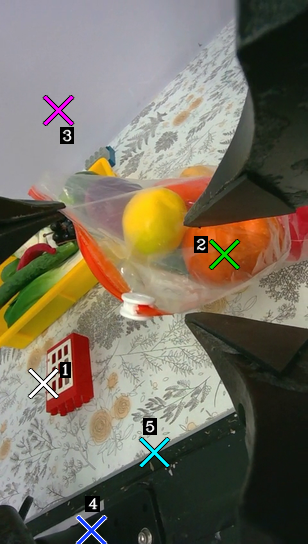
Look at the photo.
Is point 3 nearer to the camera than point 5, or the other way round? Point 5 is nearer the lens.
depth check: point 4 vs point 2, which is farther I think point 4.
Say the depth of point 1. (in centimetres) 46.9 centimetres.
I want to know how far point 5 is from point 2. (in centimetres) About 24.8 centimetres, straight-line.
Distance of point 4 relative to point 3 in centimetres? Just about 78.4 centimetres.
